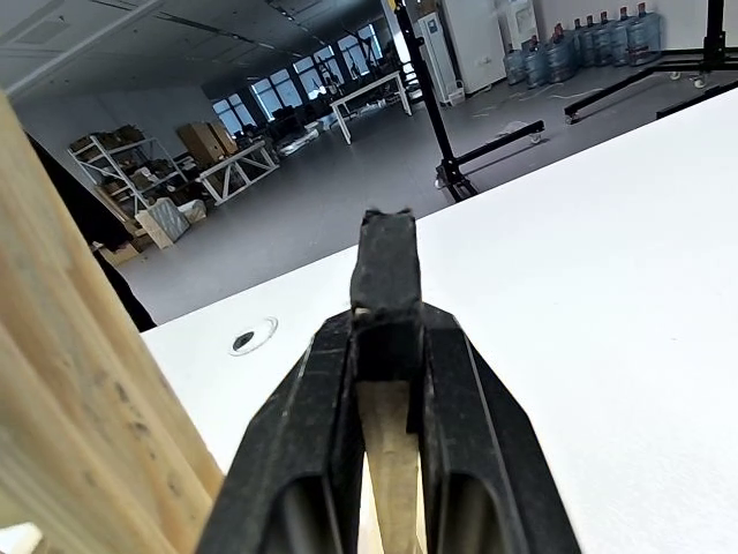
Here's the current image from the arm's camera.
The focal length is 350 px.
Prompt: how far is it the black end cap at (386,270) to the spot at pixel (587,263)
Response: 0.246 metres.

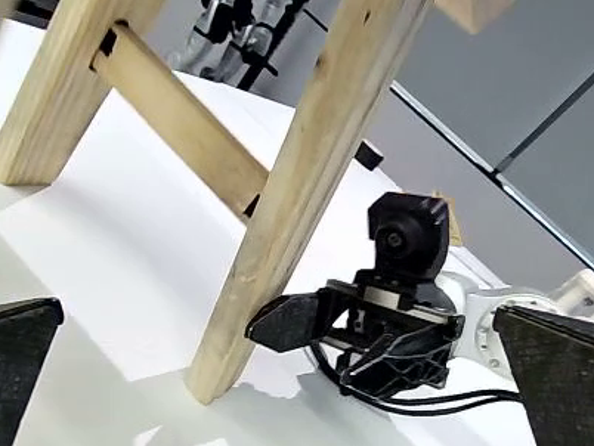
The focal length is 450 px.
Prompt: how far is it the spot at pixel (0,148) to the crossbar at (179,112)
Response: 0.110 metres.

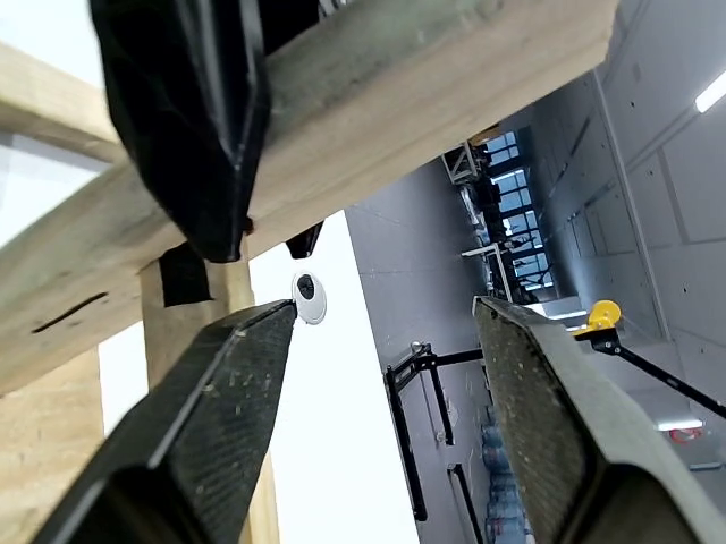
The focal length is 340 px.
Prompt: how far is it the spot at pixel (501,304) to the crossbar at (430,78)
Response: 0.055 metres.

